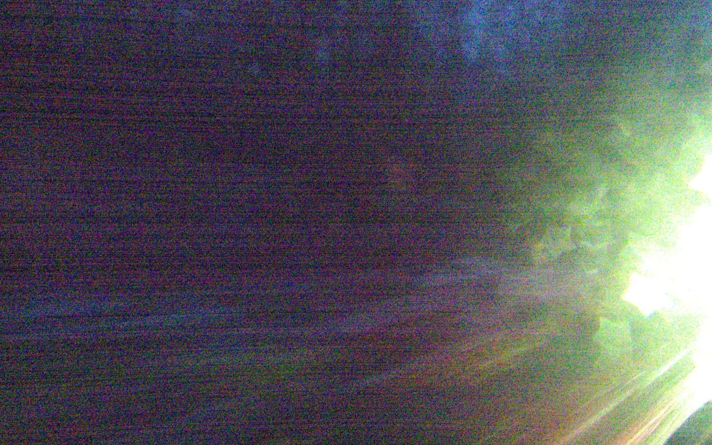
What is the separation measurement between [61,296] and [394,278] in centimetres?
453

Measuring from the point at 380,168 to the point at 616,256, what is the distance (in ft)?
19.2

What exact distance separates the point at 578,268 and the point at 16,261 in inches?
357

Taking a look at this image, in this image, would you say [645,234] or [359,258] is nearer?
[359,258]

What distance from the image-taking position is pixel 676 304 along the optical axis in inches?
265

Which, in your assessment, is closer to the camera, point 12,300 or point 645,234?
point 12,300

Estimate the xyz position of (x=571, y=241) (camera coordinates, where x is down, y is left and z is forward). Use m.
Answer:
(0.53, -6.41, 12.04)

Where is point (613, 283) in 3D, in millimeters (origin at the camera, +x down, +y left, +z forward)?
(1076, -4693, 7376)

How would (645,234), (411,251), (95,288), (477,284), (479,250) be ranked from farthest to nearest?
(645,234) > (479,250) > (411,251) > (477,284) > (95,288)

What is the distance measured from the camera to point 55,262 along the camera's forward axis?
193 inches

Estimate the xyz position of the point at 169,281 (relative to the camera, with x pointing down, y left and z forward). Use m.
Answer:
(0.67, 2.22, 4.93)

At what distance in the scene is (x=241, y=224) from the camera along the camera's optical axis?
6.34 metres

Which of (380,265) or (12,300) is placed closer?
(12,300)

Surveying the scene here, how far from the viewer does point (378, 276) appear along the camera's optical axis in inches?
273

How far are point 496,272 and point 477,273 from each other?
535 millimetres

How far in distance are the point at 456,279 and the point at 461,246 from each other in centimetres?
277

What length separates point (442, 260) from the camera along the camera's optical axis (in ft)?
28.3

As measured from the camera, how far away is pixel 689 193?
2969cm

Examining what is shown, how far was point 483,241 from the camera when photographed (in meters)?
11.9

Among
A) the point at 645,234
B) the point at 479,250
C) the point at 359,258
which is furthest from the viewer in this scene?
the point at 645,234

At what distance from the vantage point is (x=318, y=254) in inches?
335

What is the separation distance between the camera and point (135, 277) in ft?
16.5

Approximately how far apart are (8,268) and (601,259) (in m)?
10.4
